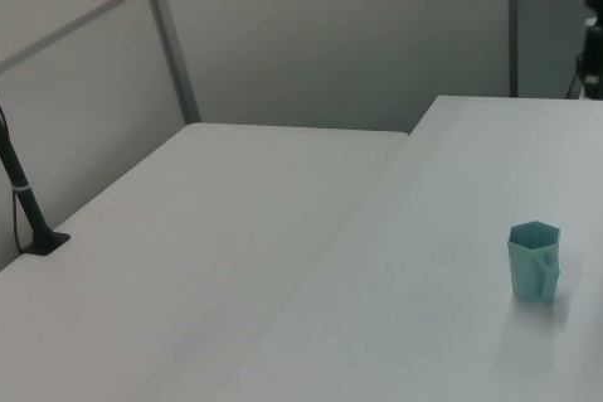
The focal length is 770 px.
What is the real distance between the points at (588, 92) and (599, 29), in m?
0.09
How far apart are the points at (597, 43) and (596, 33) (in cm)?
1.3
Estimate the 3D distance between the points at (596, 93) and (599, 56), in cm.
6.7
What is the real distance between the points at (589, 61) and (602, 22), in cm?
5.2
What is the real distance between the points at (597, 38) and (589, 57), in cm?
4.3
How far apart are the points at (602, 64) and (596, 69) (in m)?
0.02
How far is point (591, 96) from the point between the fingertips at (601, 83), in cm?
5.0
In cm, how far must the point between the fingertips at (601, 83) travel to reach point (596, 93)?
5.1
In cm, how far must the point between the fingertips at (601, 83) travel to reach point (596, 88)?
5.3
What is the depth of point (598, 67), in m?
1.03
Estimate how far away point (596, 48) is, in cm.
101.6
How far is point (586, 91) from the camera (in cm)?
107.2
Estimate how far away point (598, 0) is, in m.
1.01
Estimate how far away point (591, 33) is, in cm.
101.0
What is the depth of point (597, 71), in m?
1.03
